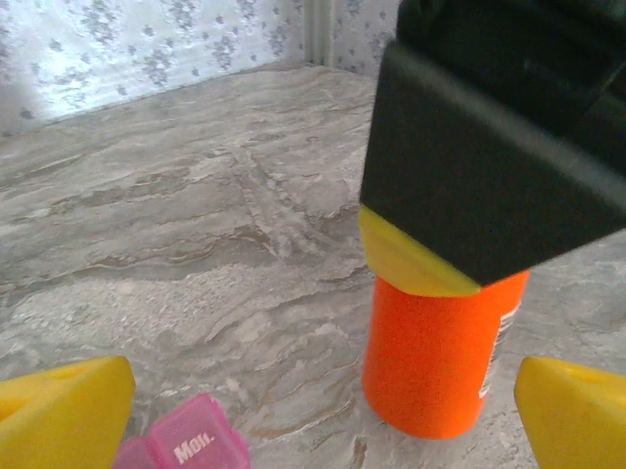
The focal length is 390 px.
Q1. depth from camera for the surface at 179,106
A. 51.1 centimeters
B. 82.8 centimeters
A1. A

Q2. What's the length of the vector from the surface at 387,180 to the surface at 70,347?
A. 11.6 centimeters
B. 6.3 centimeters
C. 21.3 centimeters
A2. C

Q3. At what distance from the camera does the surface at 182,427 appear?
A. 15.7 centimeters
B. 9.7 centimeters
A3. A

Q4. Depth estimate for the surface at 9,163, please.
A. 20.2 centimeters
B. 38.5 centimeters
A4. B

Q5. Of the surface at 70,347 and the surface at 387,180, which is a longer way from the camera?
A. the surface at 387,180
B. the surface at 70,347
A5. B

Q6. distance camera the surface at 268,368
A. 20.4 centimeters
B. 65.4 centimeters
C. 36.6 centimeters
D. 11.4 centimeters
A6. A

Q7. depth from camera for the surface at 375,214
A. 14.8 centimeters
B. 5.9 centimeters
C. 9.4 centimeters
A7. C

Q8. In the actual world, the surface at 179,106 is how far from the surface at 375,214?
A. 108.0 centimeters
B. 237.0 centimeters
C. 49.2 centimeters
A8. C

